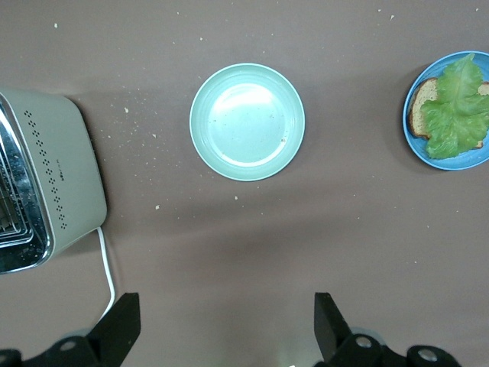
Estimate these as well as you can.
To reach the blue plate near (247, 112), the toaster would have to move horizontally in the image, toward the right.
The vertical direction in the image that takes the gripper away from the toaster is down.
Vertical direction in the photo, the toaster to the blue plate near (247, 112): up.
